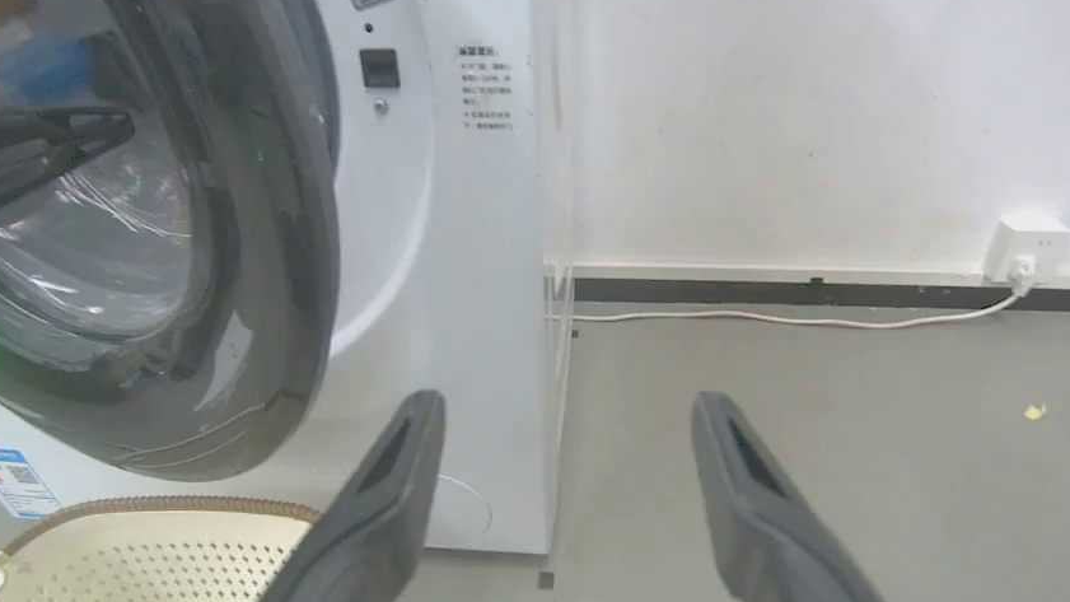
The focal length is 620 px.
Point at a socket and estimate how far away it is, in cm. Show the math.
Position in the image: (1031, 232)
Edge pixels: (993, 237), (1060, 262)
Apparent span = √((1060 - 993)² + (262 - 237)²) = 72 px
Physical span ≈ 10.9 cm
Depth = focal length · physical span / apparent span = 620 · 10.9 / 72 = 93.9 cm
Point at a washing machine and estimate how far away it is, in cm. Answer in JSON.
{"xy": [392, 223], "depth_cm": 43.5}
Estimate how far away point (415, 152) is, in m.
0.403
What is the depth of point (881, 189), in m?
0.901
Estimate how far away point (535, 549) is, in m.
0.627
